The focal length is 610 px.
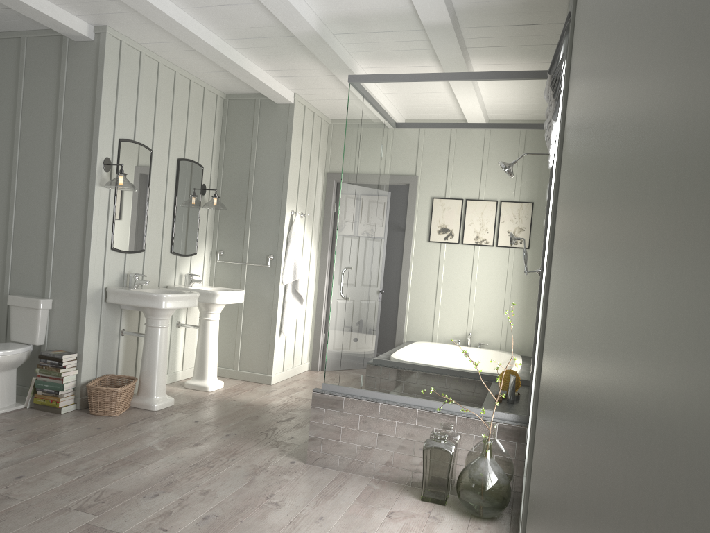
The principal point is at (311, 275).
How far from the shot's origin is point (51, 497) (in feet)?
9.66

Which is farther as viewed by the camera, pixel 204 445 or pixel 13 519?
pixel 204 445

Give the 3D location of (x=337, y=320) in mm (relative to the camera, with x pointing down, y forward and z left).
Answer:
(271, 3704, -152)

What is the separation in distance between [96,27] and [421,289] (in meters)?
3.00

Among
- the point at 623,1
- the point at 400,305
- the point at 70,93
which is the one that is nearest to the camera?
the point at 623,1

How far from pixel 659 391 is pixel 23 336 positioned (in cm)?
490

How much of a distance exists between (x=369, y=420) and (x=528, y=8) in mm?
2549

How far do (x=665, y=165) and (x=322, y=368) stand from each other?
22.0 feet

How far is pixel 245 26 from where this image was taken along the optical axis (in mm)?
4161

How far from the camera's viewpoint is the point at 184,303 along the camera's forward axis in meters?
4.67

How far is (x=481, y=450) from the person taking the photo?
3370 mm

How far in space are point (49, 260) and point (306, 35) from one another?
2476mm

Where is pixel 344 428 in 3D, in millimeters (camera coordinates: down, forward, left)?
(905, 3642, -194)

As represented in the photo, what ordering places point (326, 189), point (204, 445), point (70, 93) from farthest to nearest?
point (326, 189)
point (70, 93)
point (204, 445)

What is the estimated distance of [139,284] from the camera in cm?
483

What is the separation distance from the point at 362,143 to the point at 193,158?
2.44 metres

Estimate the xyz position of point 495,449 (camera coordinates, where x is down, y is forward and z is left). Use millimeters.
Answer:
(945, 3345, -1000)

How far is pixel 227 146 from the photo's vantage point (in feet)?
19.8

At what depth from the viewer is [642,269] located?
0.24 meters

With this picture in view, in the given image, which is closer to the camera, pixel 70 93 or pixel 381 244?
pixel 381 244

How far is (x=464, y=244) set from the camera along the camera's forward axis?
11.3 feet

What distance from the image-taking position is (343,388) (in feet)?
12.0

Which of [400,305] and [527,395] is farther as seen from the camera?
[400,305]
